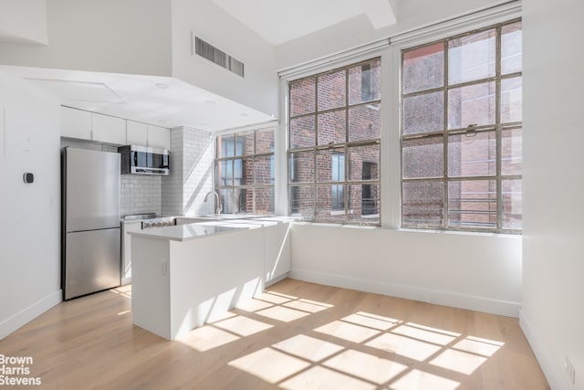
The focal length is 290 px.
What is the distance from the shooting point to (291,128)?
4414mm

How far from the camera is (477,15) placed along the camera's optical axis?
2.97 meters

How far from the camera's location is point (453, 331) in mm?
2572

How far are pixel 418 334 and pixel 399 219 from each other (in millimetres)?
1346

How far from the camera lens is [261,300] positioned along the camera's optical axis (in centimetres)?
337

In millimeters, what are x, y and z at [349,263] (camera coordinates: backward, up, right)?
(-3713, -886, 750)

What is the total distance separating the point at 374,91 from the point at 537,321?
285 cm

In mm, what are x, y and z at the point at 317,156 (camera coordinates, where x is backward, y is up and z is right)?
(-4156, 556, 364)

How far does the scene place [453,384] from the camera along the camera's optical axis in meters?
1.87

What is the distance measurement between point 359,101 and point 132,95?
2.76 metres

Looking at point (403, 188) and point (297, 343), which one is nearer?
point (297, 343)

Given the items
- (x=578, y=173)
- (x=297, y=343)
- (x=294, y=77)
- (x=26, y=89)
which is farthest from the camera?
(x=294, y=77)

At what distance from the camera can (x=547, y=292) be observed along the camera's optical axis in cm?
196

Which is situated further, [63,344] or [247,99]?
[247,99]

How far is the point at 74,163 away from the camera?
3459 mm

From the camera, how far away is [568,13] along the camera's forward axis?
167cm

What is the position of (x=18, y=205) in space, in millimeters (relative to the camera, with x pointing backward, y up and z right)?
(-2785, -98, -2655)

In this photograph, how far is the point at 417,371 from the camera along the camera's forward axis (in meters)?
2.02

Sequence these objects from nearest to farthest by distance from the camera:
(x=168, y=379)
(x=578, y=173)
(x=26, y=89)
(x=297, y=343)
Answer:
(x=578, y=173) → (x=168, y=379) → (x=297, y=343) → (x=26, y=89)

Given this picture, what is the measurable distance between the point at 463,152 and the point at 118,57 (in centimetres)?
360

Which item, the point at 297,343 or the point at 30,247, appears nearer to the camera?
the point at 297,343

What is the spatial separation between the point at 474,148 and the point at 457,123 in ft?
1.07

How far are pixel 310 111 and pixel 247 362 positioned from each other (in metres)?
3.28
